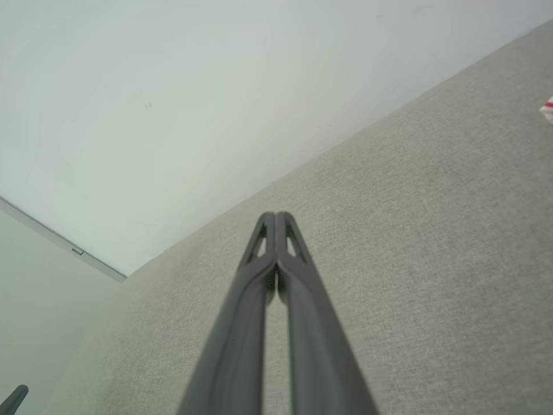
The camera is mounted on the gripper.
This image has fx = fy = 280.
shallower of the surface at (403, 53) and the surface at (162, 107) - the surface at (403, 53)
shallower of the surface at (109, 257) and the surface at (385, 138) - the surface at (385, 138)
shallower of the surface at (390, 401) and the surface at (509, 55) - the surface at (390, 401)
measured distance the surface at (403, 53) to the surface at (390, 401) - 57.8 cm
